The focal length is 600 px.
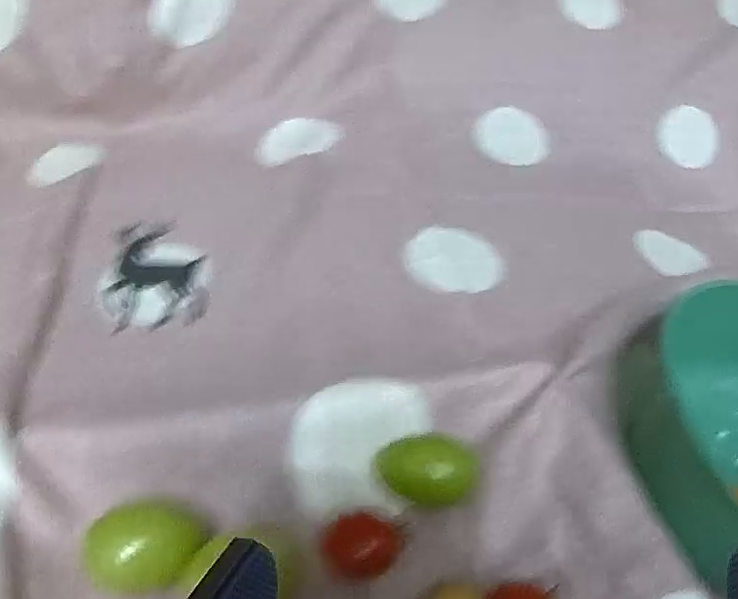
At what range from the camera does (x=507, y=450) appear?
0.270 meters

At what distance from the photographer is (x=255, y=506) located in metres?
0.250

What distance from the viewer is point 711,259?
467 mm

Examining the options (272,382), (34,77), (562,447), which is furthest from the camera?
(34,77)

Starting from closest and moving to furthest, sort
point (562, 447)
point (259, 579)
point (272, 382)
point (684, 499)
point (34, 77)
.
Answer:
point (259, 579) < point (684, 499) < point (562, 447) < point (272, 382) < point (34, 77)

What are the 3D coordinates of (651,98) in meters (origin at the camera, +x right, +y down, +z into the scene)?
(0.283, -0.220, 0.553)

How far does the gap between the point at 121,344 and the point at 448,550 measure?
0.665ft

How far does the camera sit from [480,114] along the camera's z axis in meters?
0.540

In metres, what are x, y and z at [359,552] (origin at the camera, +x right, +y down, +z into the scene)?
(-0.007, 0.098, 0.220)

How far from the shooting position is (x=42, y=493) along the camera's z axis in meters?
0.219

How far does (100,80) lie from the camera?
18.11 inches

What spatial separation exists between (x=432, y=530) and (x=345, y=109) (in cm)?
37.8

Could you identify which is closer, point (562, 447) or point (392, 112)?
point (562, 447)

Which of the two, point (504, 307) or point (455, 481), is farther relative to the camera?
point (504, 307)

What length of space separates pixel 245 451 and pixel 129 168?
11.56 inches

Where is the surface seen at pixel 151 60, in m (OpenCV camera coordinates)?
(-0.196, -0.206, 0.467)

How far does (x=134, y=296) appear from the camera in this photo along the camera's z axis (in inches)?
13.41

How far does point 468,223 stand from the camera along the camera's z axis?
0.441m

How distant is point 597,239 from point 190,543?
1.242 ft

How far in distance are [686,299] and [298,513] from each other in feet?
0.728

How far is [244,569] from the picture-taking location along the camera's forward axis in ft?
0.318

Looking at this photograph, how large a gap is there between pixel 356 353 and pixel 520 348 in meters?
0.099

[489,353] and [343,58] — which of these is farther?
[343,58]
